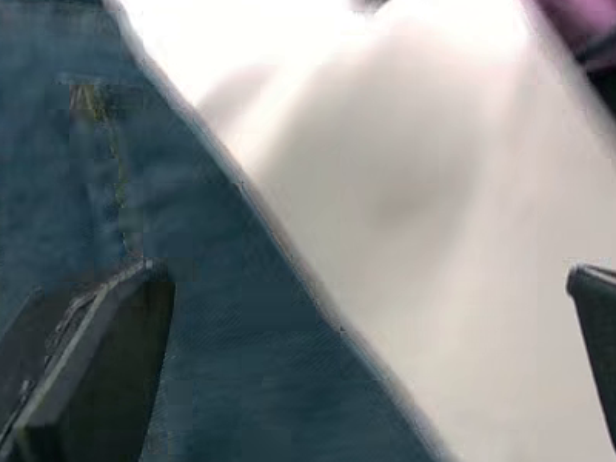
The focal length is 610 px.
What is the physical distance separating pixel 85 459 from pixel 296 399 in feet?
0.42

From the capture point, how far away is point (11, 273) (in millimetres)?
198

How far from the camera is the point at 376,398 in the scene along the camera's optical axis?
0.652 ft

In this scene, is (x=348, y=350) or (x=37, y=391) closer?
(x=37, y=391)

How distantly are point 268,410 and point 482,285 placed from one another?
11.3cm

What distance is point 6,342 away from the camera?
67 mm

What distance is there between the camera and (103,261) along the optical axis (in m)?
0.21

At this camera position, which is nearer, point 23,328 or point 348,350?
point 23,328

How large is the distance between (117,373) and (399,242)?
197 millimetres

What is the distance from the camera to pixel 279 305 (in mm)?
212

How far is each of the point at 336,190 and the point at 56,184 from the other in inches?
4.54

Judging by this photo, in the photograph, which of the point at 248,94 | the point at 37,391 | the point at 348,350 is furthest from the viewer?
the point at 248,94

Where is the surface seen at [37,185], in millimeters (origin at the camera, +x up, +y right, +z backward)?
(16, -97, -224)

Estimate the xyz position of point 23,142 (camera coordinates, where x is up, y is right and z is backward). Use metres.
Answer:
(0.033, -0.107, -0.235)

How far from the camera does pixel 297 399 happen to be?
0.618 ft

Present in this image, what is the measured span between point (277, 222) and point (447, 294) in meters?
0.08

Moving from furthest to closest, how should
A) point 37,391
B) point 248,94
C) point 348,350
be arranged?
point 248,94
point 348,350
point 37,391

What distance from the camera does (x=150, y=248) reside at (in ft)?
0.72

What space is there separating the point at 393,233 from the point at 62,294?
0.20 m

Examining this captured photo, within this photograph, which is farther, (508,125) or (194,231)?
(508,125)

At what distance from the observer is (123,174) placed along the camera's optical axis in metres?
0.24

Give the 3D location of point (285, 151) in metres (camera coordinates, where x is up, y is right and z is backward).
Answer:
(0.037, -0.010, -0.287)

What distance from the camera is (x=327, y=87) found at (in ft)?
1.08
